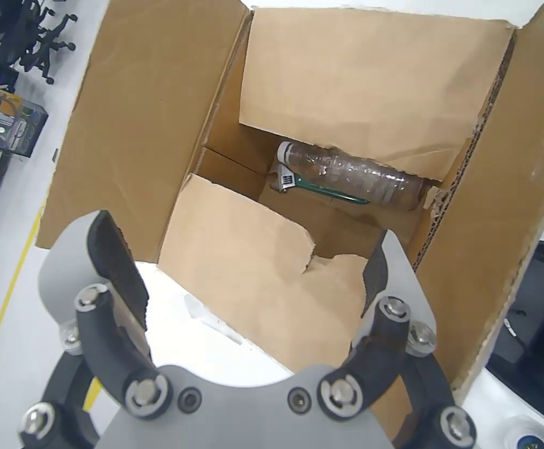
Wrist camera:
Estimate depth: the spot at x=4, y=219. 2.27 metres
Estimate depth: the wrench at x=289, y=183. 0.39 metres
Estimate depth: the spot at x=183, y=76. 0.25 metres
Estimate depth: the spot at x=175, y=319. 0.49 metres
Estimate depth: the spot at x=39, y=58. 2.04 metres
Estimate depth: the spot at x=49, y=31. 2.13 metres
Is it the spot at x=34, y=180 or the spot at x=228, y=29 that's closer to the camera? the spot at x=228, y=29
